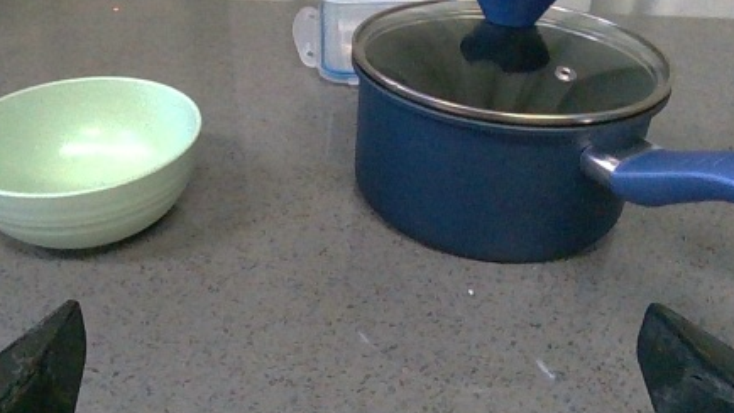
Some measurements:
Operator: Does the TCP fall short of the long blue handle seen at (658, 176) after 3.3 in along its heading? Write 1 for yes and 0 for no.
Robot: 1
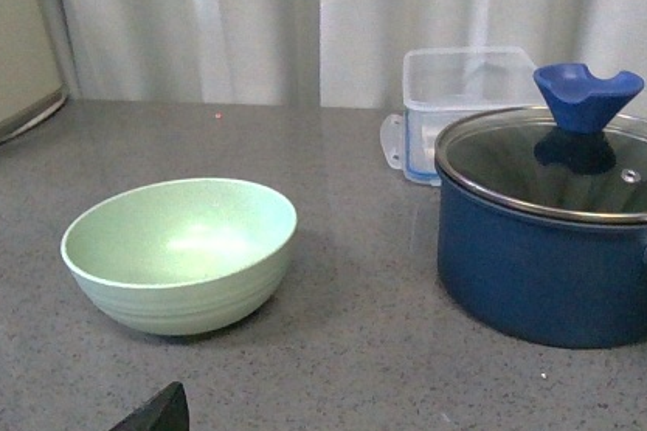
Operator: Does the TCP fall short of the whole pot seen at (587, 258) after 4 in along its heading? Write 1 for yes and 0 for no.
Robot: 1
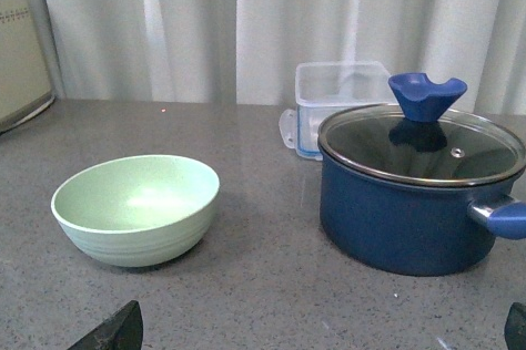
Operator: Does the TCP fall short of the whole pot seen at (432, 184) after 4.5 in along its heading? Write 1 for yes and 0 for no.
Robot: 1
